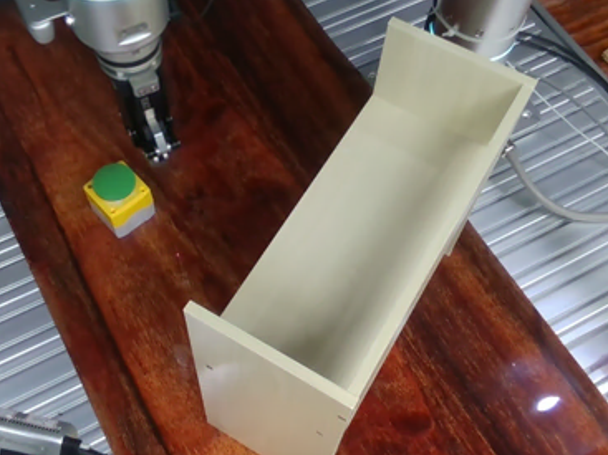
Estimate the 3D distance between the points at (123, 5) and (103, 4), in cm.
1.9
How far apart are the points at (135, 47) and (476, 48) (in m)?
0.523
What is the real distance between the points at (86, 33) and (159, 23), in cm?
7.0
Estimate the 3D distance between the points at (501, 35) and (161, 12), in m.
0.513
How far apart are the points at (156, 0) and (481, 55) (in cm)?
52.8
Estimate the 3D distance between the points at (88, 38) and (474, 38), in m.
0.549
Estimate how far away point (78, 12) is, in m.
0.700
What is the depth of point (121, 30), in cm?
71.4
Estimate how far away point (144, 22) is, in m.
0.720
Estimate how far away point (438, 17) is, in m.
1.061
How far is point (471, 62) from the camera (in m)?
1.075
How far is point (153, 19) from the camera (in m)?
0.727
